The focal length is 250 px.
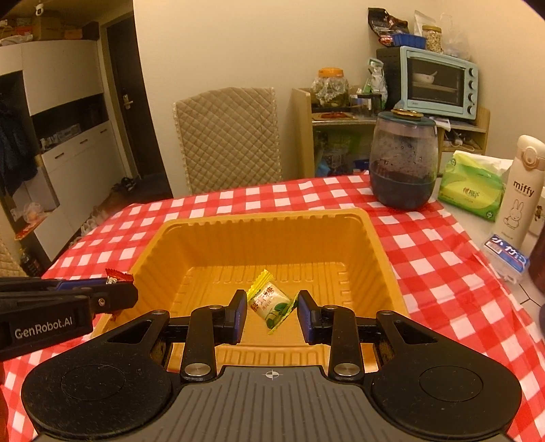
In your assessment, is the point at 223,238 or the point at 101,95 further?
the point at 101,95

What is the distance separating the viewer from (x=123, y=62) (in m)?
2.09

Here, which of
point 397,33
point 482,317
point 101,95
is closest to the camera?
point 482,317

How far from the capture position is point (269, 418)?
0.137 ft

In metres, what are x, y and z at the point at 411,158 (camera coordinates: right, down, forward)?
(0.222, -0.122, 0.348)

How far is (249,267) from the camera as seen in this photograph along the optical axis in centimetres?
33.5

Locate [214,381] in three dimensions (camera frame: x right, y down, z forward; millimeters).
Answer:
(-14, 35, 52)

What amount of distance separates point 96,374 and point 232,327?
0.173 feet

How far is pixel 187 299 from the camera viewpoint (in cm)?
29.9

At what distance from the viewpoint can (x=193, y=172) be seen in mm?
1054

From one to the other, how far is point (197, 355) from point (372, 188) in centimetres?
43.9

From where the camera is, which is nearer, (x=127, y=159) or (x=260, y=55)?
(x=260, y=55)

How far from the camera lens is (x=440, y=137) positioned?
0.85m

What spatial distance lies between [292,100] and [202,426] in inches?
50.37

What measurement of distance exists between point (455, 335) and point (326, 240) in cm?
19.5

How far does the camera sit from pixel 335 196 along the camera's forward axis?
0.47 m

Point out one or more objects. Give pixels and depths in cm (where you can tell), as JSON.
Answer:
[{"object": "white Miffy bottle", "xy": [519, 193]}, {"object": "orange plastic tray", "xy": [266, 216], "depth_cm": 31.4}, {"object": "green tissue pack", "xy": [472, 190], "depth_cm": 36.7}, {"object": "dark glass jar", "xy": [403, 165]}, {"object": "quilted chair", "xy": [228, 136], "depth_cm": 99.8}, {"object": "red candy", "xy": [118, 276]}]

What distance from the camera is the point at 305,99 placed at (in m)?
0.80
